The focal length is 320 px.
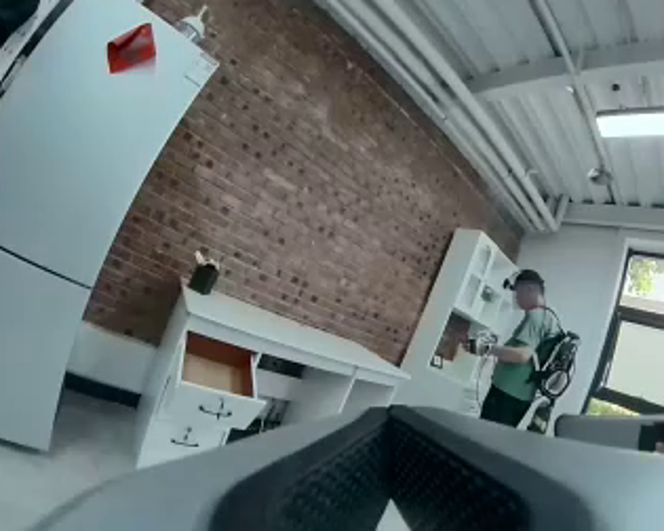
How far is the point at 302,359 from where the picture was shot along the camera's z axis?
139.8cm

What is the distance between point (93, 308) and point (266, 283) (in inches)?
35.97

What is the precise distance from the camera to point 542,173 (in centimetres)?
274.3

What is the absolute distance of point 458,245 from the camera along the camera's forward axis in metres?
2.478

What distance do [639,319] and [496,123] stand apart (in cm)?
249.2

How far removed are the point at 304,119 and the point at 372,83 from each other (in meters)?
0.602

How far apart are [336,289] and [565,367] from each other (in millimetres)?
1555

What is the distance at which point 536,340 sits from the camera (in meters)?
1.638

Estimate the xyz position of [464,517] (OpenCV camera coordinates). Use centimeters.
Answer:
(3.2, 6.7, 6.7)

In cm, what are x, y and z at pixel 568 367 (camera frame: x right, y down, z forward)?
(142.5, 65.3, 159.2)

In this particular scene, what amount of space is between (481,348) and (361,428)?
1.997 meters

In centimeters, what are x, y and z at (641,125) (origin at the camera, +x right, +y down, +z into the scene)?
(176.7, -81.7, 122.9)

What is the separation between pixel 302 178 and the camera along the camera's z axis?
186.6 centimetres

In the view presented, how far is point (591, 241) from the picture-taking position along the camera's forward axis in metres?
2.698

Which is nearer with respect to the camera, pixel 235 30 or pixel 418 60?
pixel 235 30

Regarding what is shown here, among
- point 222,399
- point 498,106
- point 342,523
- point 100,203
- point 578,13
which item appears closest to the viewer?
point 342,523

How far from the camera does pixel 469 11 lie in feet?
5.175

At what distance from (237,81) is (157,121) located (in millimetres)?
842

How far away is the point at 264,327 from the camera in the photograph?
141.1 centimetres

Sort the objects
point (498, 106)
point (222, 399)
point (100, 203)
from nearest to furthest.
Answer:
1. point (100, 203)
2. point (222, 399)
3. point (498, 106)

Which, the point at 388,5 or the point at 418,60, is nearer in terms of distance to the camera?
the point at 388,5

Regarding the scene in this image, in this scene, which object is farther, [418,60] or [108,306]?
[418,60]

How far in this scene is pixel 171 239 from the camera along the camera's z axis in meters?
1.558
